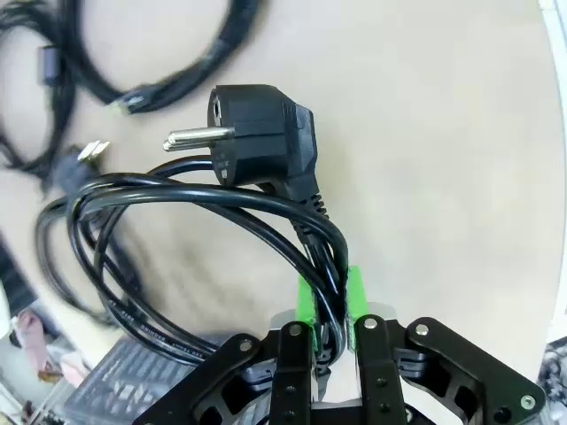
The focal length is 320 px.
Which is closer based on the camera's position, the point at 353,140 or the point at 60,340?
the point at 353,140

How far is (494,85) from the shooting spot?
16.1 centimetres

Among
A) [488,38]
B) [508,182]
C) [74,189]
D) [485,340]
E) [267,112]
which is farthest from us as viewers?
[485,340]

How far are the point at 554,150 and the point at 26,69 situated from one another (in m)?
0.44

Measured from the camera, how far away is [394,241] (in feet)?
0.72

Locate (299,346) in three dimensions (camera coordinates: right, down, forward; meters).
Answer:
(0.005, 0.041, 0.097)

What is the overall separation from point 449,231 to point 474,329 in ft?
0.36

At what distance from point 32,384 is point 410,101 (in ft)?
11.39

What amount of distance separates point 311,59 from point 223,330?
244 mm

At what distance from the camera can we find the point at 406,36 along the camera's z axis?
6.31 inches

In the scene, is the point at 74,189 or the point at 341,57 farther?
the point at 74,189

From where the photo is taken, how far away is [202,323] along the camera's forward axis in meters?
0.29

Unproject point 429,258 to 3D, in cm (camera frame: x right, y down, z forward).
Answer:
(10.7, 3.0, 22.1)

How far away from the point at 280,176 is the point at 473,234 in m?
0.17

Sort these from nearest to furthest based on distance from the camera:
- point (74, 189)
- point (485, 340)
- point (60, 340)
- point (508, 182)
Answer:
point (508, 182), point (74, 189), point (485, 340), point (60, 340)

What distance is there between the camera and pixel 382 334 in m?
0.10

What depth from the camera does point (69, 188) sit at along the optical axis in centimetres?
20.8

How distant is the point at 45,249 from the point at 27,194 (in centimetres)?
6.6

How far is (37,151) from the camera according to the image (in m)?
0.24

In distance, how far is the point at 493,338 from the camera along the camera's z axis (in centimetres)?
24.5

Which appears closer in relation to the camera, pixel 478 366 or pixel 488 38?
pixel 478 366

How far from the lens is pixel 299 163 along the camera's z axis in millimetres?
115

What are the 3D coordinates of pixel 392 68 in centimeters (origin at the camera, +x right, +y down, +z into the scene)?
(6.4, -8.9, 17.1)
